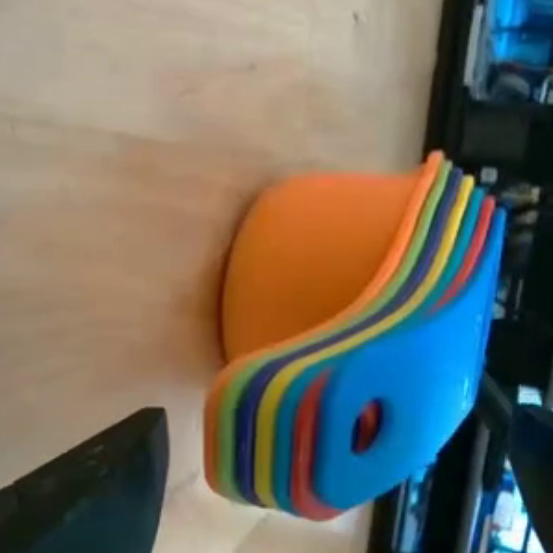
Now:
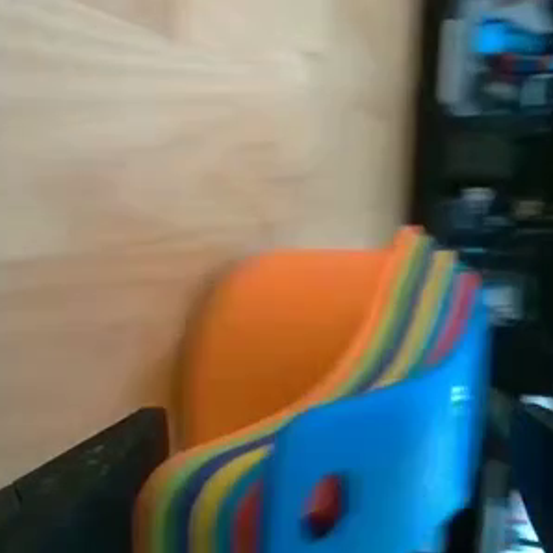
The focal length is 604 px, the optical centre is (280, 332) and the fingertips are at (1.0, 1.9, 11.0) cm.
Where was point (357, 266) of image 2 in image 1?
[386, 191]
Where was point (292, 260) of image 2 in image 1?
[324, 184]
